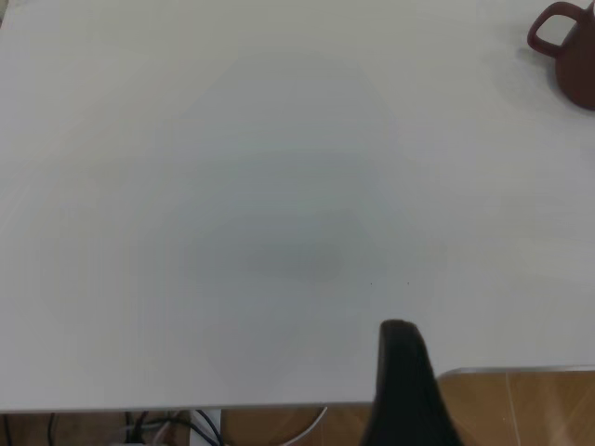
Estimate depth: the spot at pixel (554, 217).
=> 522 millimetres
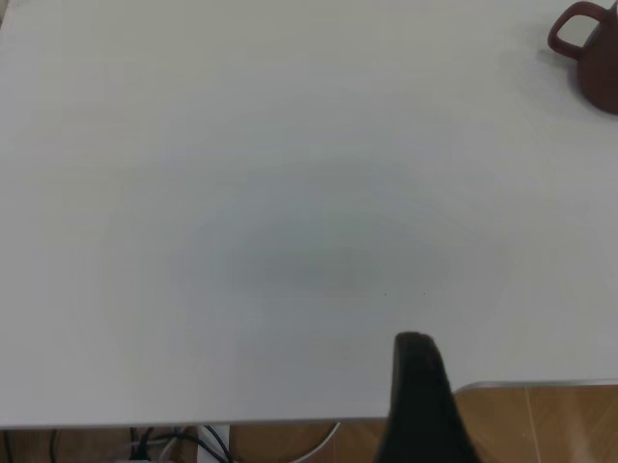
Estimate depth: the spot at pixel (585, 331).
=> 482 millimetres
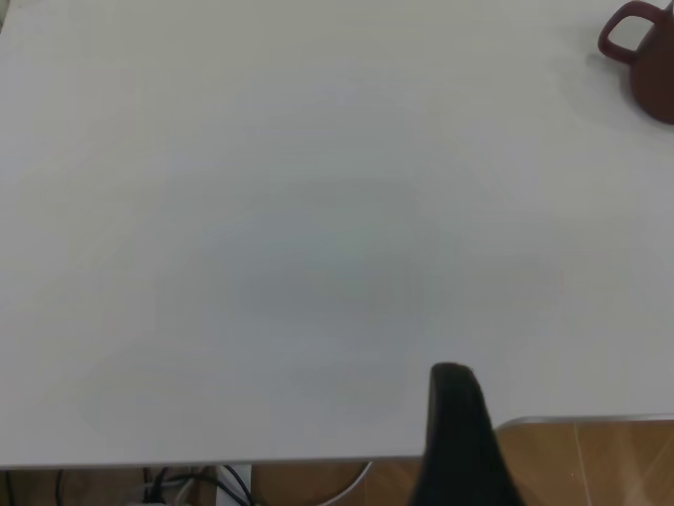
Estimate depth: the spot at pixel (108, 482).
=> 1358 millimetres
